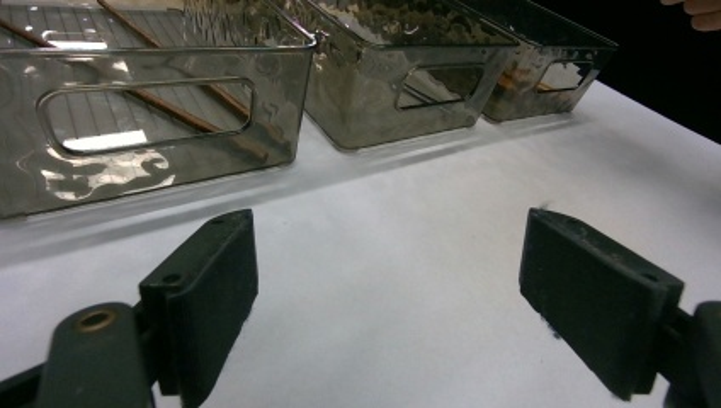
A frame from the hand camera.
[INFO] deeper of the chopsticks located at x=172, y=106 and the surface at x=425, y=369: chopsticks located at x=172, y=106
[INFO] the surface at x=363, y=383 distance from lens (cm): 14.6
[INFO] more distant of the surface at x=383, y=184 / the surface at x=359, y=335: surface at x=383, y=184
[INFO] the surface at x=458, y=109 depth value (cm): 29.8
